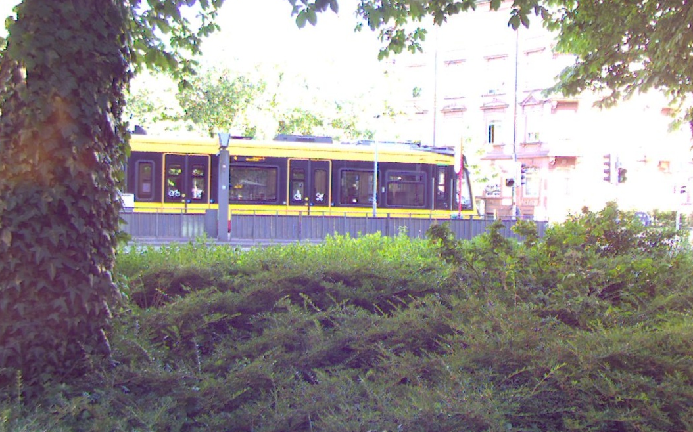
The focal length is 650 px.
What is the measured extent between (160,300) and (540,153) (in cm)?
4335

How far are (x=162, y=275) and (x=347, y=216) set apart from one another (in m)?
14.8

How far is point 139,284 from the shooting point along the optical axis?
19.2ft

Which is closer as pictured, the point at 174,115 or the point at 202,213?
the point at 202,213

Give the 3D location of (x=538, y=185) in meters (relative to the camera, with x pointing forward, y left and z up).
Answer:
(45.35, -13.33, 2.04)

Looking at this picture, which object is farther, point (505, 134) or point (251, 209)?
point (505, 134)

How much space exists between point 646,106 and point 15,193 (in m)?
48.8

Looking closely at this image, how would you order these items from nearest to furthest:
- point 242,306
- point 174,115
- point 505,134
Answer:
point 242,306
point 174,115
point 505,134

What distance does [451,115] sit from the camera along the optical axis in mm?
50342

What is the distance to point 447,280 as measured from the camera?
5.27m

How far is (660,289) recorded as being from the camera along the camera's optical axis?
20.0 ft

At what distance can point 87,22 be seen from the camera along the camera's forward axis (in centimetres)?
342

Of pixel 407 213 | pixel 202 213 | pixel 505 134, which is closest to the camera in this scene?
pixel 202 213

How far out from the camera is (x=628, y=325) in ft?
15.9

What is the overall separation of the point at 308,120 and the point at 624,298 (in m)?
34.7

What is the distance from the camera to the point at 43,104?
3215 mm

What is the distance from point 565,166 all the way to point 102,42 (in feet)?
147

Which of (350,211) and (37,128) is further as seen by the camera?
(350,211)

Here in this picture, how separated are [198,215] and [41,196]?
1632 cm

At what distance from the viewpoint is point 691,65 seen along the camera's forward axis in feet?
32.0

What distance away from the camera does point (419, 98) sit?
51.5m

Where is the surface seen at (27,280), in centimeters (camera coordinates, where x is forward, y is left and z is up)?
(325, 162, -32)

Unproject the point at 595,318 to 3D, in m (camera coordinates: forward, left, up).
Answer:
(4.90, -1.86, -0.74)
